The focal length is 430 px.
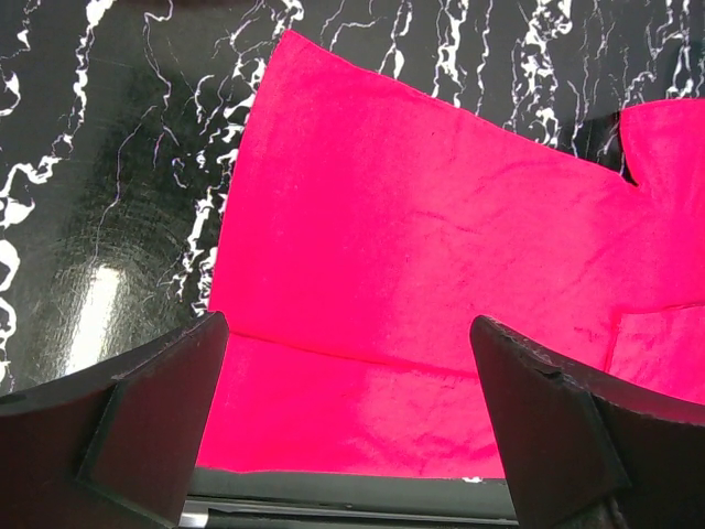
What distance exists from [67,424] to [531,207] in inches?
17.61

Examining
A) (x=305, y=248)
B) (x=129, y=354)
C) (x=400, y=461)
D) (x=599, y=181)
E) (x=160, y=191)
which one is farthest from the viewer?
(x=599, y=181)

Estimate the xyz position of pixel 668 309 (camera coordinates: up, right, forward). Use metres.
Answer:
(-0.049, 0.377, 0.510)

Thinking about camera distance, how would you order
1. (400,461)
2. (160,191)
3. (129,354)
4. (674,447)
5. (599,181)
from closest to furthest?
(674,447), (129,354), (160,191), (400,461), (599,181)

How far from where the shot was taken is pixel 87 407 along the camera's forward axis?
72 mm

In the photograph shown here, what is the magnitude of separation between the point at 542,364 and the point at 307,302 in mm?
266

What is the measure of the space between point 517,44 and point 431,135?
0.155m

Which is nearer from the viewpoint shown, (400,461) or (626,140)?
(400,461)

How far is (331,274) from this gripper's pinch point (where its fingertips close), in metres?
0.210

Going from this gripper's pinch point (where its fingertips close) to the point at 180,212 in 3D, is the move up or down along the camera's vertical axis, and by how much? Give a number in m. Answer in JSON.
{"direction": "up", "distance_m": 0.062}

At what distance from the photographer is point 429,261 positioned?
393 millimetres

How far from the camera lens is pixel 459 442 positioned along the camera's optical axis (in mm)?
398

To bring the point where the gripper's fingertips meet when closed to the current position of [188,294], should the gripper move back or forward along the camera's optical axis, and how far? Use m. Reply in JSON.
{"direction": "forward", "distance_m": 0.171}

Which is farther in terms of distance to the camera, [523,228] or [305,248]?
[523,228]

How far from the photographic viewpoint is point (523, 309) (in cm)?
43.3

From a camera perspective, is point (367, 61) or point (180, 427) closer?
point (180, 427)

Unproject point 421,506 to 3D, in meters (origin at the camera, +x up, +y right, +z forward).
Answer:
(-0.219, 0.062, 0.393)

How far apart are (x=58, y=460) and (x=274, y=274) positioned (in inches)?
10.89

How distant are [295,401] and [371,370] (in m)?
0.070

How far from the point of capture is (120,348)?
30.2cm

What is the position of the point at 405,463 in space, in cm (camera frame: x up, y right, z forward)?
(-17.1, 4.5, 37.5)

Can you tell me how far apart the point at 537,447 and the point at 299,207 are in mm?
281

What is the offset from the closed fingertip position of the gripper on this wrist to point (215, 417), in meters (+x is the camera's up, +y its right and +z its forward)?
(-0.091, -0.101, 0.167)

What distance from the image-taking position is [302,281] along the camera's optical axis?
1.143 feet

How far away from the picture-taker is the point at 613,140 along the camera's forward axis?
495 millimetres

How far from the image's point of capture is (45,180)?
289mm

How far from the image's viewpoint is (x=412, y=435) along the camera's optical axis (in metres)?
0.380
